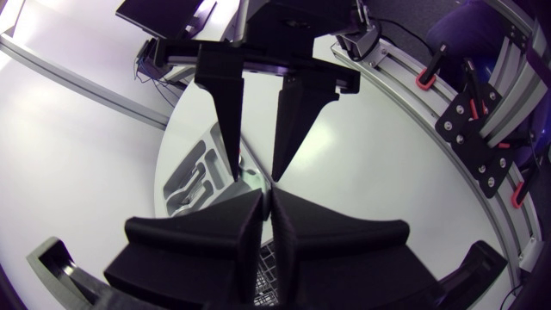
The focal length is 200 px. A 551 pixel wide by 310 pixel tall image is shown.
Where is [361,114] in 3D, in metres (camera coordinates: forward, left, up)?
(0.343, -0.180, 0.051)

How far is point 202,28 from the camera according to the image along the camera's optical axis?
105.8cm

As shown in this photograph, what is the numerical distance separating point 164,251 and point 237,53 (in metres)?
0.11

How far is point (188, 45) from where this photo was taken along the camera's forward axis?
114 mm

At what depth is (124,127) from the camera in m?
0.90

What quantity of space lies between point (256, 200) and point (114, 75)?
1550 mm

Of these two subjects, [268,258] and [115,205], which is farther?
[115,205]

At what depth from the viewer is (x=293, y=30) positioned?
4.27 inches

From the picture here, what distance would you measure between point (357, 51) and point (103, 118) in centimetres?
118.7

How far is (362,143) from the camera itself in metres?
0.33

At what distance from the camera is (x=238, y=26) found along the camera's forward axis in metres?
0.12

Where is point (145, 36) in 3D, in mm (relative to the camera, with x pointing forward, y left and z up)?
(1497, 1237, 1058)

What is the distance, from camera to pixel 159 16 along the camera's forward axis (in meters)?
0.84

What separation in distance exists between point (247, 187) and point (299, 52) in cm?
37.6

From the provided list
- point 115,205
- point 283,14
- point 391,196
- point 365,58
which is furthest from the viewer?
point 115,205

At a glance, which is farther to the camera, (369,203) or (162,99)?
(162,99)

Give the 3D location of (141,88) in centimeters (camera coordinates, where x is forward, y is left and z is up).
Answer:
(120.8, 94.4, 39.2)

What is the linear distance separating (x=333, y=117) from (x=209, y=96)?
48.3cm

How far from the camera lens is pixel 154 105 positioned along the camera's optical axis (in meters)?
1.24

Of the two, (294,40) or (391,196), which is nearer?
(294,40)

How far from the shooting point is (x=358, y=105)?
1.151ft

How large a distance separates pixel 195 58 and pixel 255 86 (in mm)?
439

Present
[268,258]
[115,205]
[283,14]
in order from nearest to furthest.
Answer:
[283,14] < [268,258] < [115,205]
